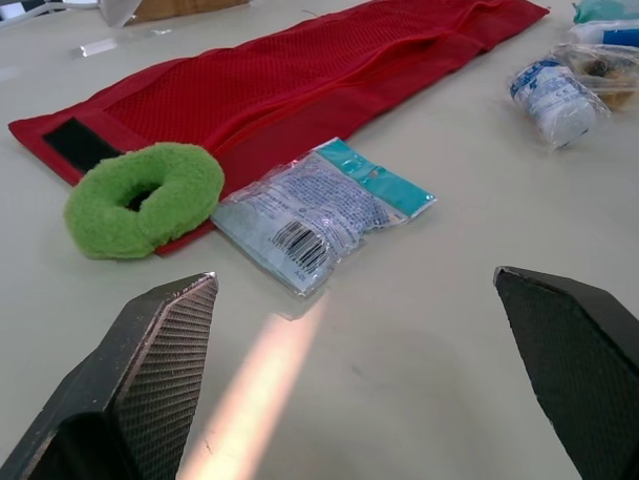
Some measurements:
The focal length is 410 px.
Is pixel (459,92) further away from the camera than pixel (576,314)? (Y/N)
Y.
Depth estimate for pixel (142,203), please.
Looks like 7.5 in.
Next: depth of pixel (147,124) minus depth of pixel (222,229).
Pixel (147,124) is 2.7 in farther back.
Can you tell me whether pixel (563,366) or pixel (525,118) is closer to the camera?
Should be pixel (563,366).
